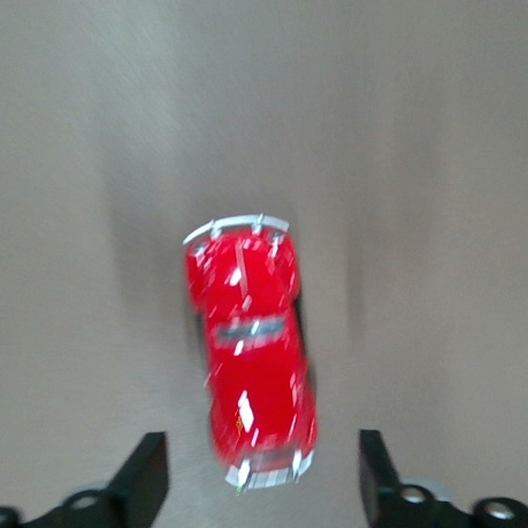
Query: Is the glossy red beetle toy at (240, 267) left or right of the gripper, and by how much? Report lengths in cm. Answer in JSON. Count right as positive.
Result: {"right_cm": -0.9}
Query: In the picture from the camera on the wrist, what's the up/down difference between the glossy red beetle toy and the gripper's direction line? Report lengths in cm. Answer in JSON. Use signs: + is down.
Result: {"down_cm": -6.7}
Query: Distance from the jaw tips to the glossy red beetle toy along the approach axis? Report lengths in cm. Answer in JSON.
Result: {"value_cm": 1.2}
